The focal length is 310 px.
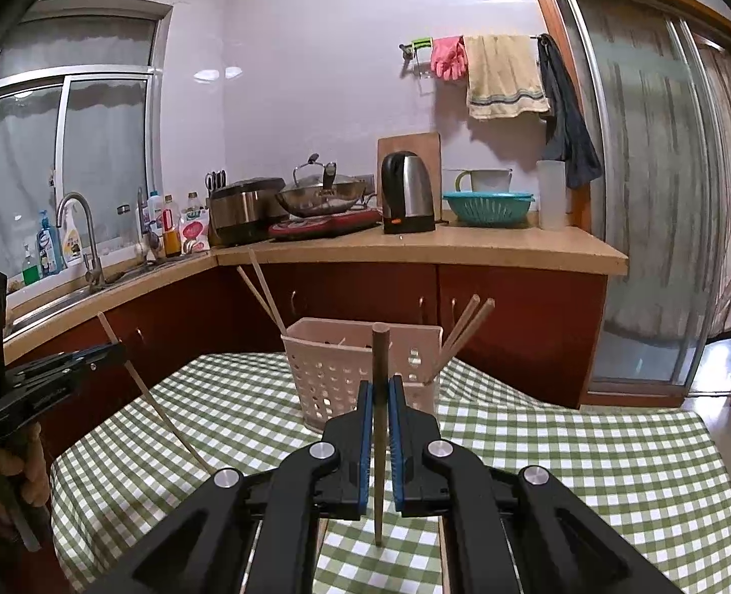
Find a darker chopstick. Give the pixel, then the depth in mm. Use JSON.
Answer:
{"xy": [379, 355], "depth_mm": 107}

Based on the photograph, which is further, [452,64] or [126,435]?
[452,64]

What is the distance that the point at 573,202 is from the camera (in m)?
0.875

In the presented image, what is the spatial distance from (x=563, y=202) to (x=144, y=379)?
132.9cm

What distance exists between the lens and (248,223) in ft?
3.399

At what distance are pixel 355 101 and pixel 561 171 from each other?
2.917ft

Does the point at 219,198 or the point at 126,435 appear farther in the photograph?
the point at 219,198

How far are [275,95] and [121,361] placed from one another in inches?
61.96

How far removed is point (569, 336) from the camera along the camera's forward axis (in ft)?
1.836

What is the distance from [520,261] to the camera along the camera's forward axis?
54.8cm

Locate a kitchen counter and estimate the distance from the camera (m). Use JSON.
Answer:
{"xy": [426, 248], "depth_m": 0.630}

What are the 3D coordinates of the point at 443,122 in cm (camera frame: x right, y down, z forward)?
(29.3, -68.1, 103.2)

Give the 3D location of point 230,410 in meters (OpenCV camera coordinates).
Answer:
(-0.227, 0.185, 0.456)

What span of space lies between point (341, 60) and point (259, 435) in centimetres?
146.0

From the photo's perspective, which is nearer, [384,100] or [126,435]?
[126,435]

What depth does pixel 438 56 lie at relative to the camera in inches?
32.88

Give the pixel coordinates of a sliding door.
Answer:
[643, 224]

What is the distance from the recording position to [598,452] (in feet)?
0.880

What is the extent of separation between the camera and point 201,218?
1148 millimetres

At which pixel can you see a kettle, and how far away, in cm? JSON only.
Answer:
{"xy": [406, 192], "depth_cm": 78.6}

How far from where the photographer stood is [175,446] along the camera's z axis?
0.364 metres
